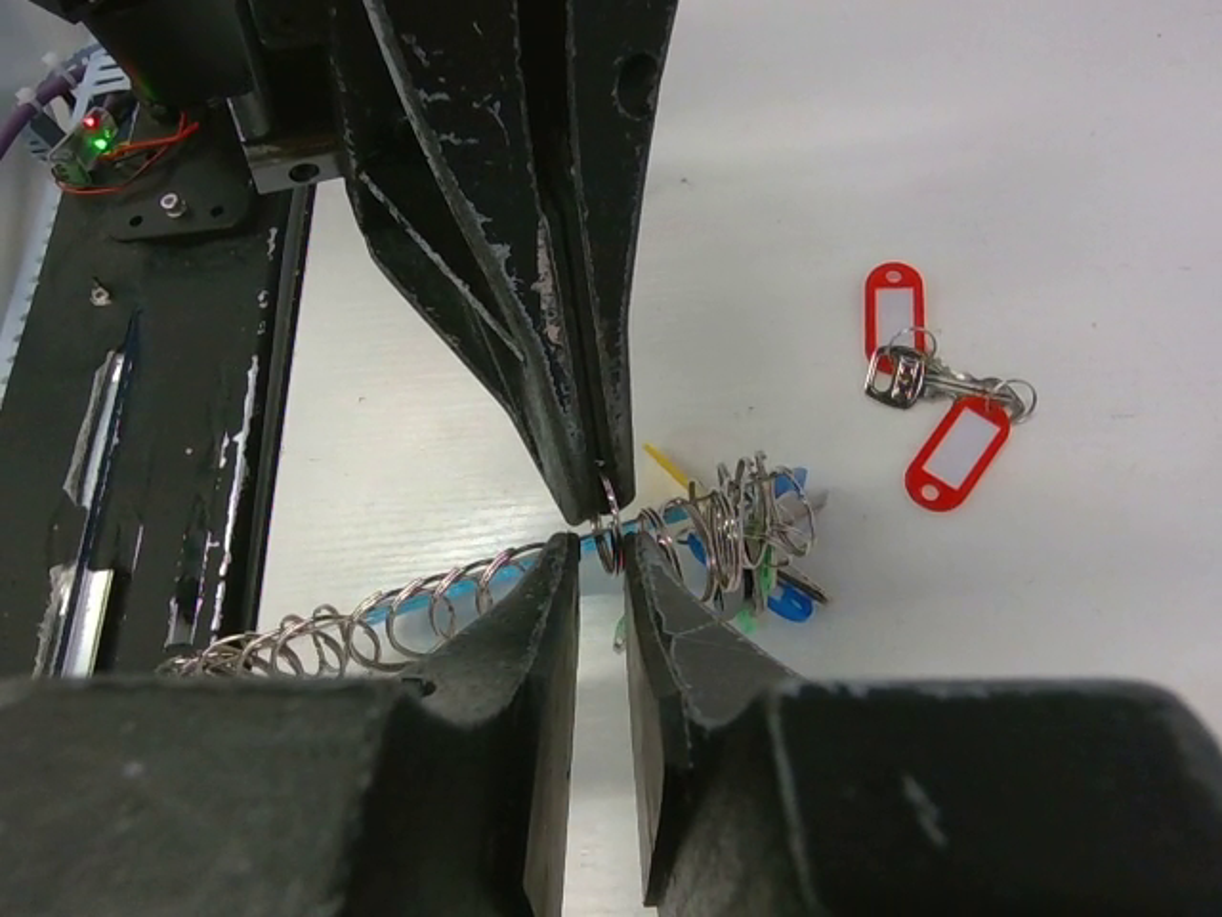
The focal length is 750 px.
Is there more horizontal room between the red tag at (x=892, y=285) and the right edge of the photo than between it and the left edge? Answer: no
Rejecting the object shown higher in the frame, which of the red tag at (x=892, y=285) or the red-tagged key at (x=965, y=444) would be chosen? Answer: the red-tagged key
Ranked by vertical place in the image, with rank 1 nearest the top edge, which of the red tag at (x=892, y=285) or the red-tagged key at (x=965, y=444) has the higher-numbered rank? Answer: the red-tagged key
